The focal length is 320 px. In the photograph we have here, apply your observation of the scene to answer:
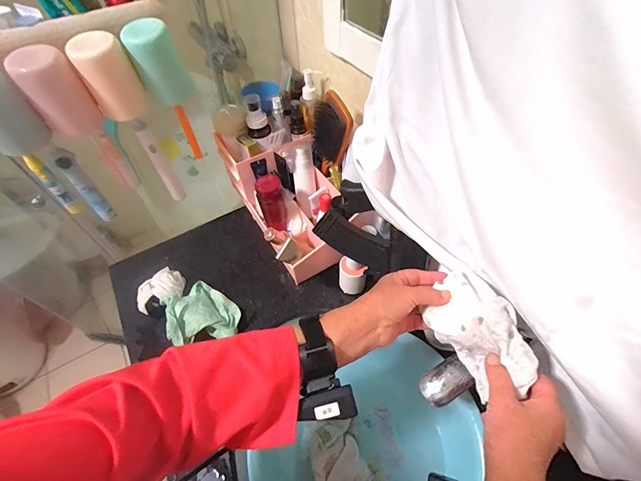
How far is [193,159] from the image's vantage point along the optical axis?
1643mm

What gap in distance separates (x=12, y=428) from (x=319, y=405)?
231 millimetres

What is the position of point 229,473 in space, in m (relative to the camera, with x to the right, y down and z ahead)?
(-0.129, 0.332, 0.446)

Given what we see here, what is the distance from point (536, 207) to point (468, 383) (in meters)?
0.225

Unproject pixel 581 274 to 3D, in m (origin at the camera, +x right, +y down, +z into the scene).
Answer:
(0.238, 0.032, 0.293)

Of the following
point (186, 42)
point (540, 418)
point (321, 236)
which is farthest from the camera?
point (186, 42)

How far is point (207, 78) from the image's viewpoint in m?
1.326

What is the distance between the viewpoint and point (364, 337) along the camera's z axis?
0.331 metres

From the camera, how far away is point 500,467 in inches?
10.65

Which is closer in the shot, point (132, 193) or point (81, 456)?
point (81, 456)

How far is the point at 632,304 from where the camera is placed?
0.270 metres

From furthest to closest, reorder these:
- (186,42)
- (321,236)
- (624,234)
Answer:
(186,42) > (321,236) > (624,234)

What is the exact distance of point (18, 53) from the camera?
39.9 cm

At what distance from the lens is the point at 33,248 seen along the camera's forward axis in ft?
4.559

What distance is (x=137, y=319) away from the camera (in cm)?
60.6

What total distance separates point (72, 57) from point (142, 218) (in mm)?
1404

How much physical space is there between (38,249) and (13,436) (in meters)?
1.582

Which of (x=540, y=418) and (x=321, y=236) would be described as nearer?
(x=540, y=418)

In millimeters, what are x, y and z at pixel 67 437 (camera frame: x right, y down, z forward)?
(-173, 134, 212)

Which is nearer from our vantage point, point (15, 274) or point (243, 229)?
point (243, 229)

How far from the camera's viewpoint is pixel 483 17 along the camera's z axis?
260mm

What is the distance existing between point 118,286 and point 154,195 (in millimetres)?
1046

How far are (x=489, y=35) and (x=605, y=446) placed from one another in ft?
1.418
